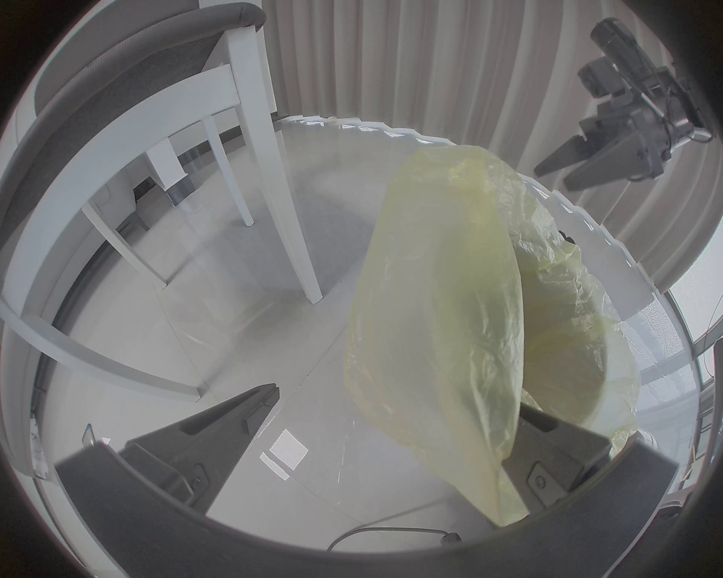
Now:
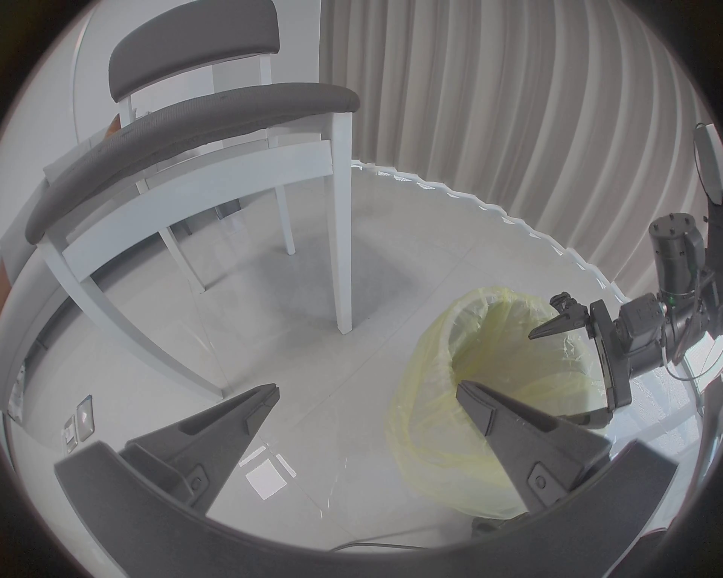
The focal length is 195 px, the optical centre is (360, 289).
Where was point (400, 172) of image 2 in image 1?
[364, 122]
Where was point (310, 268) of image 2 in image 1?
[272, 236]
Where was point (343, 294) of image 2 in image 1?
[299, 258]
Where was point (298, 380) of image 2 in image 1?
[273, 363]
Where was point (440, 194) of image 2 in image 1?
[409, 140]
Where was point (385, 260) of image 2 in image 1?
[354, 214]
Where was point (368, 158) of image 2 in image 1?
[328, 111]
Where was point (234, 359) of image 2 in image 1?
[205, 353]
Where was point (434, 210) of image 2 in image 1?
[405, 155]
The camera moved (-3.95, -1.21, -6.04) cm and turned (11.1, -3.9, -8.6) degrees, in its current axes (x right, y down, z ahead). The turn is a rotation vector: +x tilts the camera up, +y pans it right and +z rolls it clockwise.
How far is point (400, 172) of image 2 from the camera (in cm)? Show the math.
Match in image 1: (364, 122)
Lens distortion: too large to triangulate
Depth by eye ≈ 141.3 cm
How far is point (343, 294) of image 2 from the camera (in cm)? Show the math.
Match in image 1: (299, 258)
Lens distortion: small
With the camera's turn undone = (299, 258) rotated by (-11.1, 3.9, 8.6) degrees = (316, 289)
Parallax in x = 316 - 343 = -27 px
Pixels from centre = 316 - 360 = -44 px
Depth = (focal length · move right - pixels from centre · move ahead) / parallax = (195 · (-3.95) - (-44) · (-6.04)) / (-27) = (-770.25 - 265.76) / (-27) = -1036.01 / (-27) = 38.4 cm
